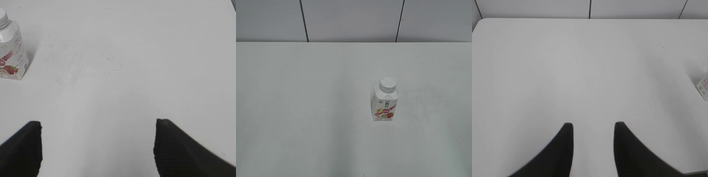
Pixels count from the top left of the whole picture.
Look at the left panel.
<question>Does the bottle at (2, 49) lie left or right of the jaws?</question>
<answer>Left.</answer>
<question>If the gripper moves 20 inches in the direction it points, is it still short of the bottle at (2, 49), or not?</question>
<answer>no</answer>
